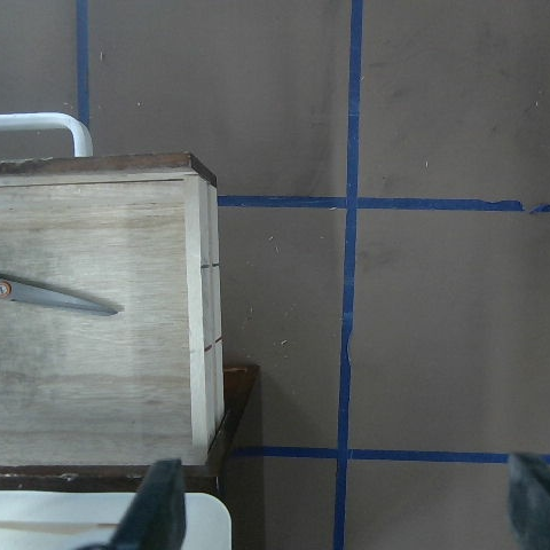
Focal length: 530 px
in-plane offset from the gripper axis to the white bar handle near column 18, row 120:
left by 19.6 cm, up by 13.8 cm
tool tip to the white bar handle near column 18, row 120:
30.8 cm
